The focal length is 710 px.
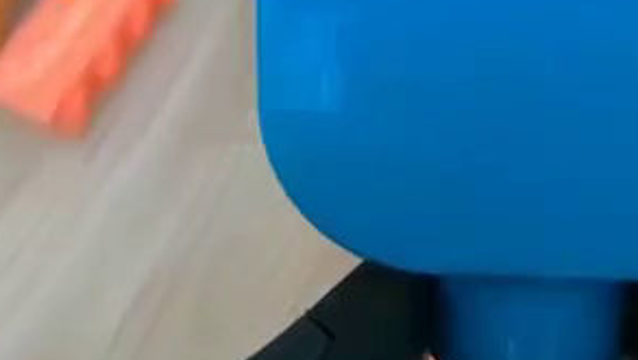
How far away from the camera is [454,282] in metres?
0.085

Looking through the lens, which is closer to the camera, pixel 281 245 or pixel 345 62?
pixel 345 62

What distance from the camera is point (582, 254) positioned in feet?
0.241

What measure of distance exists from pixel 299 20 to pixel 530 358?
1.87 inches

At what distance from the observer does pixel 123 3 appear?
0.211 m

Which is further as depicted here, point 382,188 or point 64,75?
point 64,75

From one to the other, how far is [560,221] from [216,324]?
0.598ft

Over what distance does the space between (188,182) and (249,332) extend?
0.174 ft

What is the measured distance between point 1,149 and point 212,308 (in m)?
0.080

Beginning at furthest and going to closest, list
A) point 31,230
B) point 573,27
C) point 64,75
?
1. point 31,230
2. point 64,75
3. point 573,27

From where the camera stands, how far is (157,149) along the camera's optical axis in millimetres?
241

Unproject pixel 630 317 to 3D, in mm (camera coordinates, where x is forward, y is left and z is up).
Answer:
(84, -39, -17)

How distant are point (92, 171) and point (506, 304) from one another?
0.590 ft

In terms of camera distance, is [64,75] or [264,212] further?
[264,212]

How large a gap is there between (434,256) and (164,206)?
6.84 inches

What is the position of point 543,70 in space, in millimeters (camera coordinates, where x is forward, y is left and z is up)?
(69, -23, 11)

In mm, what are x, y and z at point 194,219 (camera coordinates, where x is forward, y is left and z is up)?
(242, 39, -12)

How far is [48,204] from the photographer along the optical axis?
0.232 m

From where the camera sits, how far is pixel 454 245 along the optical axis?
76 millimetres

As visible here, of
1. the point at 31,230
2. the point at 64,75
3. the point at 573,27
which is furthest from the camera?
the point at 31,230

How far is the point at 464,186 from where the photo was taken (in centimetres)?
7.4

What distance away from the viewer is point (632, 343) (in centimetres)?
8.4

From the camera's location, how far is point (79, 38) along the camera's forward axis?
0.207 m
